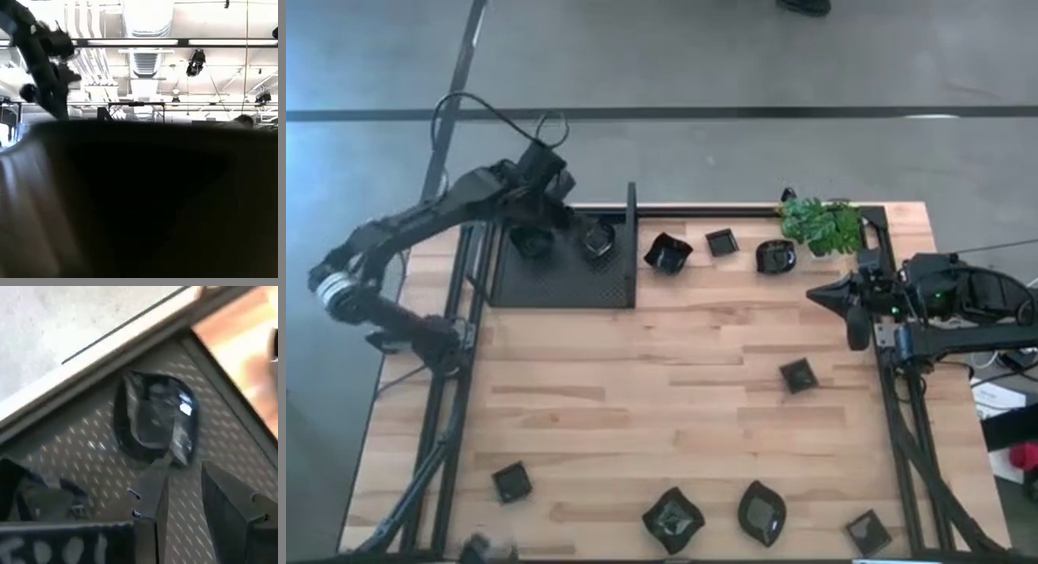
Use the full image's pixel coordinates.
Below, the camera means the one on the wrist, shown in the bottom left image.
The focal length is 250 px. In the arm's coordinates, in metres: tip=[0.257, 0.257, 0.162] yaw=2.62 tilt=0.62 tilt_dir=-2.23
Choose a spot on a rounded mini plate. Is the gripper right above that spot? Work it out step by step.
Rounded mini plate: at (156, 418)
Where the gripper would land: (161, 484)
Gap right in the image ≈ -0.007 m
Gap up in the image ≈ 0.061 m
Image right, in the arm's axes = (cos(yaw), sin(yaw)) = (cos(2.62), sin(2.62)) = (-0.867, 0.498)
Image up, in the arm's axes = (-sin(yaw), cos(yaw)) = (-0.498, -0.867)
Move = gap right × image right + gap up × image up = -0.007 × (-0.867, 0.498) + 0.061 × (-0.498, -0.867) = (-0.024, -0.056) m
New position = tip + move = (0.257, 0.257) + (-0.024, -0.056) = (0.233, 0.201) m
Distance to move = √((-0.024)² + (-0.056)²) = 0.061 m
Lined up (within 0.02 m)? 0.061 ≥ 0.02, so no
